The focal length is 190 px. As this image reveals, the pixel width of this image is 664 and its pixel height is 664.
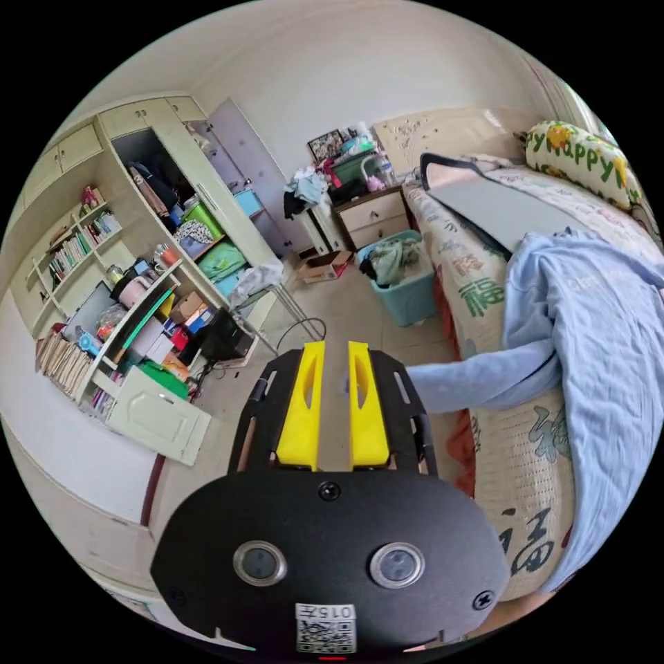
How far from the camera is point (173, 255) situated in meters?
1.18

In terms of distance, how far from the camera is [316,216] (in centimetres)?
165.3

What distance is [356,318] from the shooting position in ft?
4.39

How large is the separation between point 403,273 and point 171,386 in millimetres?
1857

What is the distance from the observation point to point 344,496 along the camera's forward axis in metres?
0.04

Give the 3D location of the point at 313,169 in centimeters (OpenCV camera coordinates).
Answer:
(-19.8, -161.6, 144.5)

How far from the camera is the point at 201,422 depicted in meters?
1.29

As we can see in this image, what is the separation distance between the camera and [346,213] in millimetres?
1539

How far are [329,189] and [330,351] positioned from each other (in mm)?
1540

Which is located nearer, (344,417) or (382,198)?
(344,417)

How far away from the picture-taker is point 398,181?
4.439ft

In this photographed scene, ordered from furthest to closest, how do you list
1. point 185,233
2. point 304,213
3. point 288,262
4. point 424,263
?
point 288,262, point 304,213, point 185,233, point 424,263

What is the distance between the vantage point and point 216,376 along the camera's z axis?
5.682ft

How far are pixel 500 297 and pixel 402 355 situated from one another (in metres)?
0.67

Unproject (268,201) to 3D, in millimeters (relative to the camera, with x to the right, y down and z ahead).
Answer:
(-844, -1738, 2032)

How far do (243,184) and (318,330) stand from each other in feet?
7.26

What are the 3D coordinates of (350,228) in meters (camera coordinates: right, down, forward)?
(0.149, -1.018, 1.637)

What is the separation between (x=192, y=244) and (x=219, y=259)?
0.30 metres

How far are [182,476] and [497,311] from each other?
216.1 centimetres

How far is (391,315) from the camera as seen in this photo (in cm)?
119.7

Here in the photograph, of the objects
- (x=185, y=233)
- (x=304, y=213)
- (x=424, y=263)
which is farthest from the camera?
(x=304, y=213)

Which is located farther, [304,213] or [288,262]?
[288,262]

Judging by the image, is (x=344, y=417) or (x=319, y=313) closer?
(x=344, y=417)
